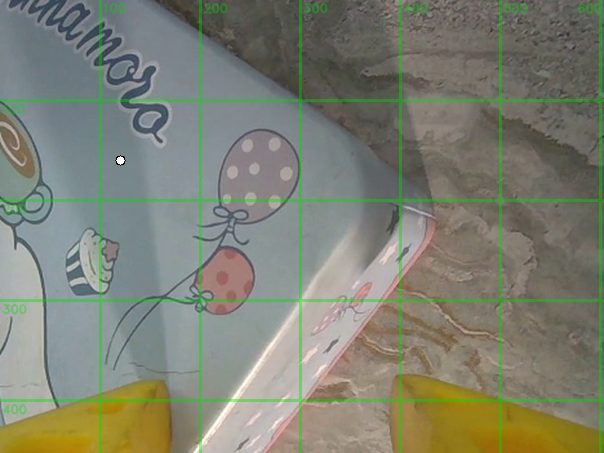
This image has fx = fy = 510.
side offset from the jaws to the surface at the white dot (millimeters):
left 34
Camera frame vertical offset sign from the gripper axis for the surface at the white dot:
up
